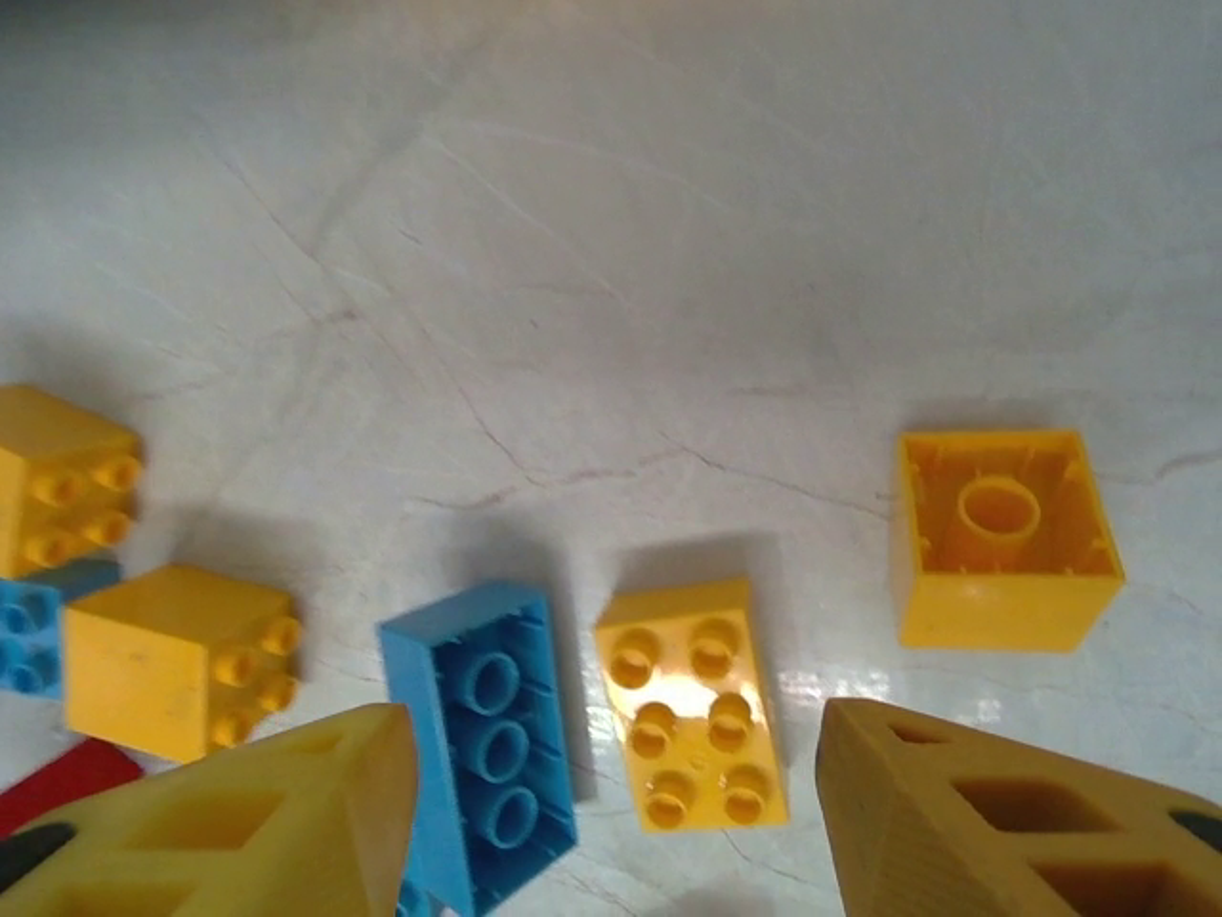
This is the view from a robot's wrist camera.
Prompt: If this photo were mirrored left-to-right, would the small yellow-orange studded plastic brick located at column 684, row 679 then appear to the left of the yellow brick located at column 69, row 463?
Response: Yes.

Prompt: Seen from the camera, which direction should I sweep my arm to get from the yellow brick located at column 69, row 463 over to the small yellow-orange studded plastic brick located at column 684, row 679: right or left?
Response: Right.

